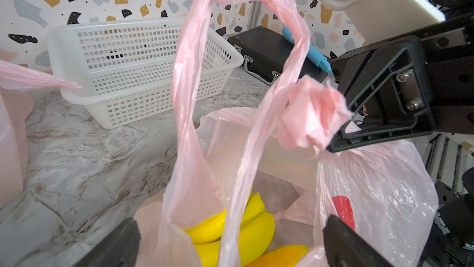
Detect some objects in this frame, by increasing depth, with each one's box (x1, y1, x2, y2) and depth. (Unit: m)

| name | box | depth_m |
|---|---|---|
| white plastic basket | [47, 19, 243, 129] | 0.520 |
| blue marker | [282, 26, 332, 73] | 0.596 |
| black case | [227, 26, 327, 84] | 0.616 |

